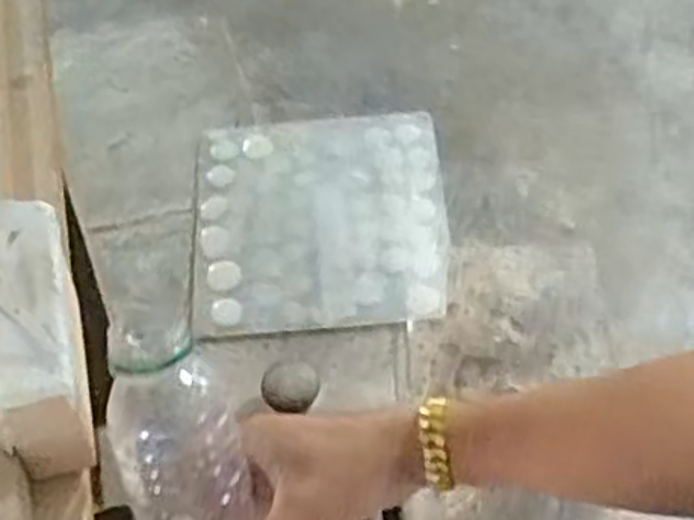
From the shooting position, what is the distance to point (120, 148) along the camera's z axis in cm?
180.4

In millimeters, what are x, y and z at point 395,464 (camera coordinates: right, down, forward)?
(24, 103, 494)

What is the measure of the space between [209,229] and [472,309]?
26.5 cm

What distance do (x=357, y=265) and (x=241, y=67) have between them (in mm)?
1293

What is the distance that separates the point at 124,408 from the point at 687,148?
1.480m

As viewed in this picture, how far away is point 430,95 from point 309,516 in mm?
1575

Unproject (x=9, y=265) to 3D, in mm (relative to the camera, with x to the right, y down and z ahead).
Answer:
(-164, 3, 471)

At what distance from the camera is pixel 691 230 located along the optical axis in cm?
169.7

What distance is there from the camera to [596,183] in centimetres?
175.3

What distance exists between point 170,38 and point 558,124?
2.473 ft

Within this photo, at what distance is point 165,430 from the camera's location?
1.492ft

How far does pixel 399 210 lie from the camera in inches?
28.74

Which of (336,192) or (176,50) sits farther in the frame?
(176,50)

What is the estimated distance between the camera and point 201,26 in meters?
1.914

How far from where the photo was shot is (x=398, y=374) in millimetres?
650

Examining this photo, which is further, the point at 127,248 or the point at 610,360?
the point at 127,248

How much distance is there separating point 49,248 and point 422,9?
5.362 feet

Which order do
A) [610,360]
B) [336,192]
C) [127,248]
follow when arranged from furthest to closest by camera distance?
[127,248] → [610,360] → [336,192]

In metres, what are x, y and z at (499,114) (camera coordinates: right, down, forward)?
(0.306, -0.292, 1.986)

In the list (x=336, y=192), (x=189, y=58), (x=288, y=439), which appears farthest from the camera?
(x=189, y=58)

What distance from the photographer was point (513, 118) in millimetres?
1768

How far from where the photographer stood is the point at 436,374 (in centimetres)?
83.8

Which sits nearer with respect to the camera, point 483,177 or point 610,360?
point 610,360
